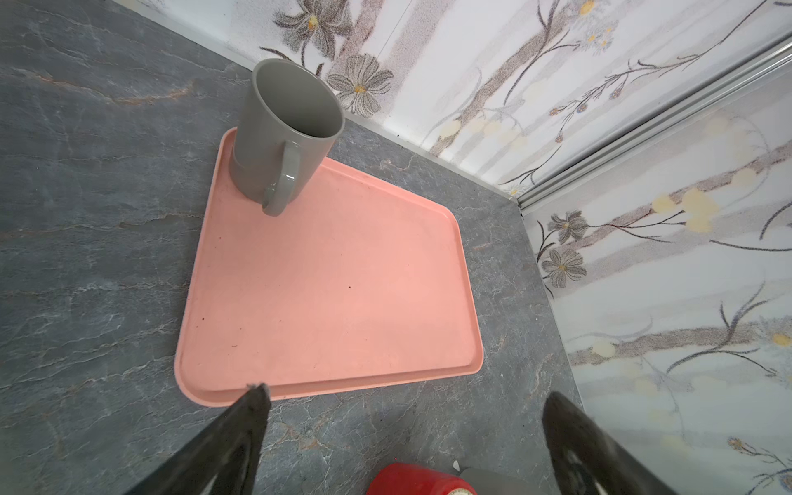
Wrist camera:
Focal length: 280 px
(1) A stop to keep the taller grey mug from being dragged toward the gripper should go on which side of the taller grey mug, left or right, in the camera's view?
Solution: right
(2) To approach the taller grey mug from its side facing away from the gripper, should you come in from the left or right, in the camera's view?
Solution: left
